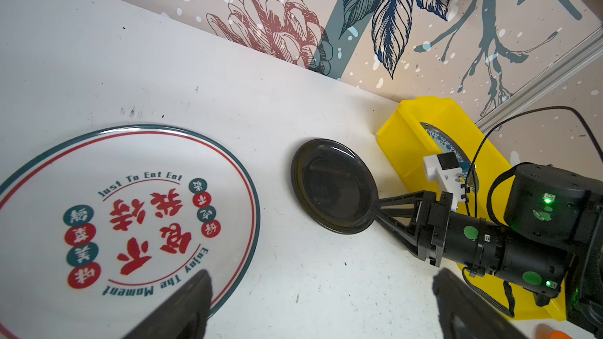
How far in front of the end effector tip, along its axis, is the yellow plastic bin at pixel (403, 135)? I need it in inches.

13.2 inches.

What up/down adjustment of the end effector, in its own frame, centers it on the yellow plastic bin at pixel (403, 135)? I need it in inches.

3.2 inches down.

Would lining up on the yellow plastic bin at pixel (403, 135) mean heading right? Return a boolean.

True

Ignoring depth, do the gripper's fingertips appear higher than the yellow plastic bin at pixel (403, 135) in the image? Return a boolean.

False.

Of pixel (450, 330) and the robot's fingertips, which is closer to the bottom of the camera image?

Pixel (450, 330).

